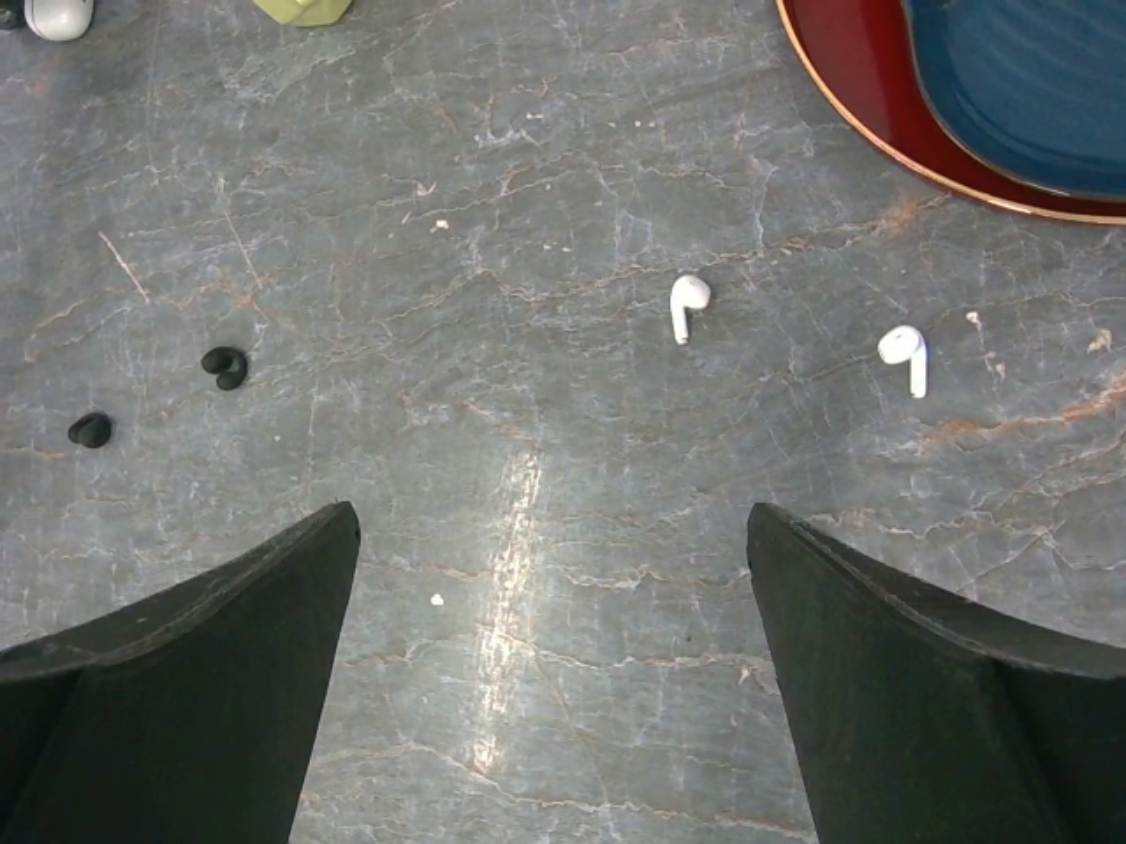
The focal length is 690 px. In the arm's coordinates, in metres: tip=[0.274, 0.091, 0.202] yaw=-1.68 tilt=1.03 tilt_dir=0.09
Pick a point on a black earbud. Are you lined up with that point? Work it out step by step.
Black earbud: at (224, 361)
Where the gripper would land if it went straight down: (676, 515)
Gap right in the image ≈ -0.261 m
Gap up in the image ≈ 0.090 m
Image right, in the arm's axes = (cos(yaw), sin(yaw)) = (cos(-1.68), sin(-1.68)) = (-0.109, -0.994)
Image up, in the arm's axes = (-sin(yaw), cos(yaw)) = (0.994, -0.109)
Move = gap right × image right + gap up × image up = -0.261 × (-0.109, -0.994) + 0.090 × (0.994, -0.109) = (0.118, 0.250) m
New position = tip + move = (0.274, 0.091) + (0.118, 0.250) = (0.392, 0.341) m
Distance to move = √(0.118² + 0.250²) = 0.276 m
Lined up (within 0.02 m)? 0.276 ≥ 0.02, so no
